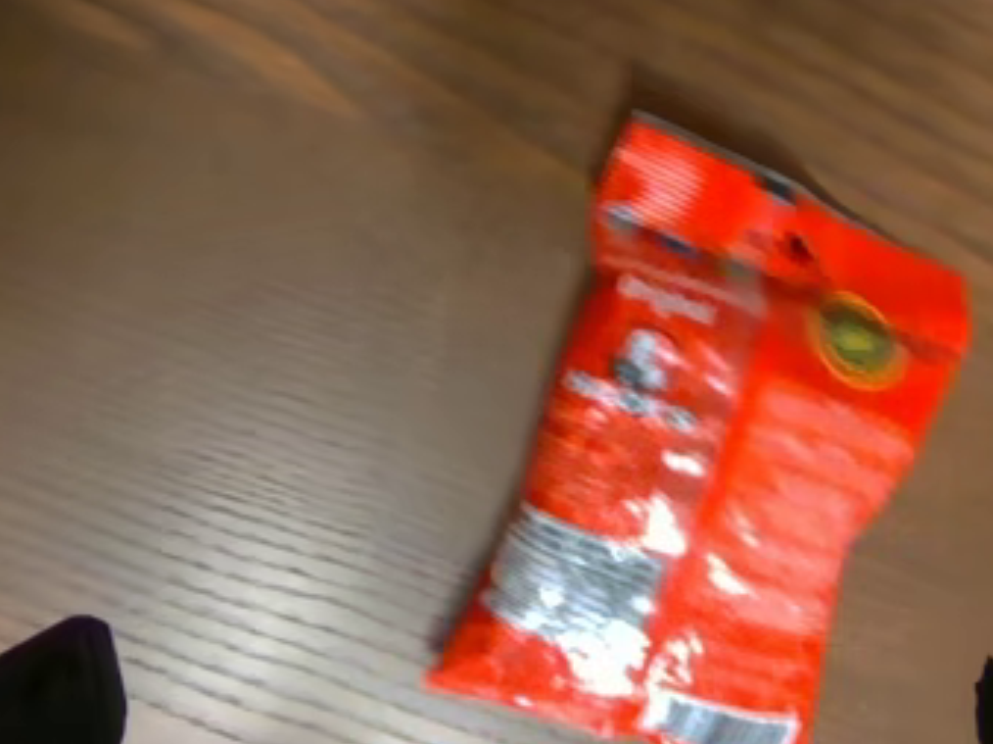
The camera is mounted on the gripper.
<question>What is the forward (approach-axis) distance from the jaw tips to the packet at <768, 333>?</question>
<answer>15.3 centimetres along the approach axis.</answer>
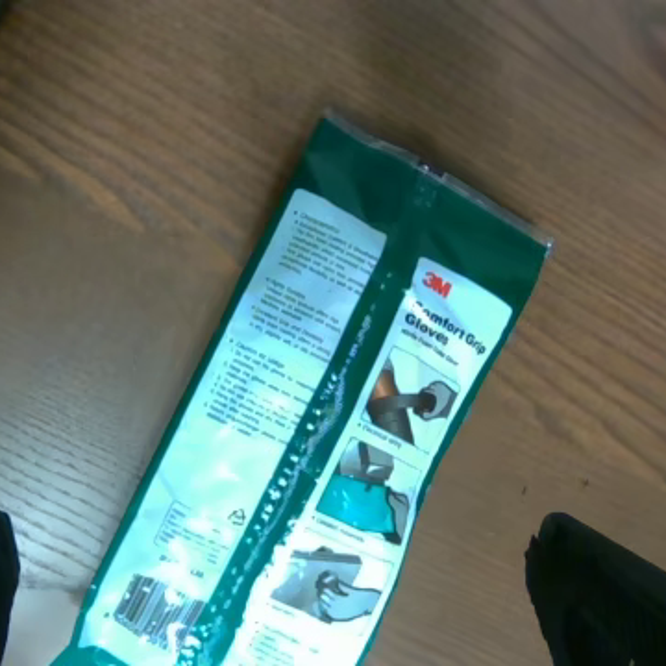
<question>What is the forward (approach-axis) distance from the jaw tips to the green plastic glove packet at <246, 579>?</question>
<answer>13.1 centimetres along the approach axis.</answer>
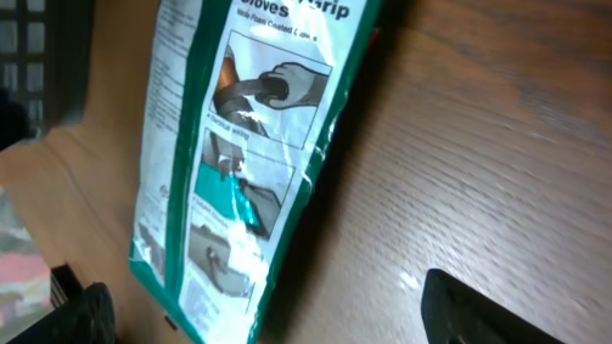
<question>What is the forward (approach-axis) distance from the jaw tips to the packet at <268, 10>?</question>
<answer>10.4 centimetres along the approach axis.</answer>
